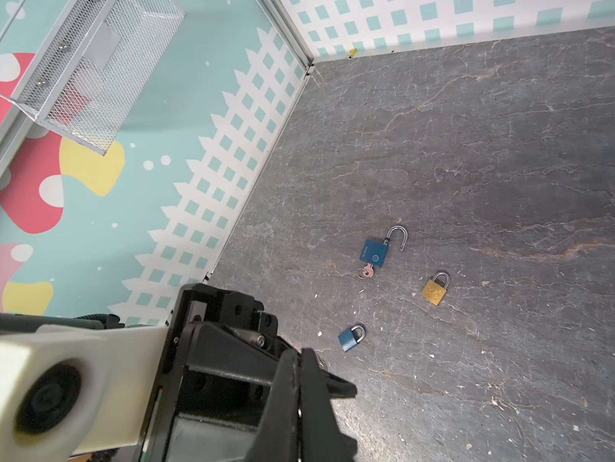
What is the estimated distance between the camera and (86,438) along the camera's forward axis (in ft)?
0.33

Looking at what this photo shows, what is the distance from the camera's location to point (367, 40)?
24.13 inches

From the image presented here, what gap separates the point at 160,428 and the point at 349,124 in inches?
22.07

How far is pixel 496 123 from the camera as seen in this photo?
1.305ft

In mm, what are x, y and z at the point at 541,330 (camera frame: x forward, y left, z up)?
(304, -264, -105)

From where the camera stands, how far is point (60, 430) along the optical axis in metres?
0.09

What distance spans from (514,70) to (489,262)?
293mm

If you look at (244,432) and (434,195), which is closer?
(244,432)

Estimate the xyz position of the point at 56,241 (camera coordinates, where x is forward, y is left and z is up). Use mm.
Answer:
(483, 485, -19)

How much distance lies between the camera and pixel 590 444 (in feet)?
0.86

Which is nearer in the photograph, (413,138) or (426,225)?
(426,225)

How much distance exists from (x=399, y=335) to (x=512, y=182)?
0.25m

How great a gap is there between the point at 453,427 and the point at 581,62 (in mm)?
484

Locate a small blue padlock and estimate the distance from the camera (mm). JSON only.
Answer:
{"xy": [349, 339], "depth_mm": 409}

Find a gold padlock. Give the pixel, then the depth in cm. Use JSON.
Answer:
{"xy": [434, 292], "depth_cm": 36.5}

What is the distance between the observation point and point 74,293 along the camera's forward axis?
1.742ft

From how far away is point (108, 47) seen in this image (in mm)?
338

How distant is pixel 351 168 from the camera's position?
52.2 cm

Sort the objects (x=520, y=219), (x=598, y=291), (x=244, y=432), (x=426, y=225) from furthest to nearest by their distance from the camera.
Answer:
(x=426, y=225), (x=520, y=219), (x=598, y=291), (x=244, y=432)

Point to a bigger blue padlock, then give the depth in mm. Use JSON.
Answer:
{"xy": [374, 254], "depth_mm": 426}
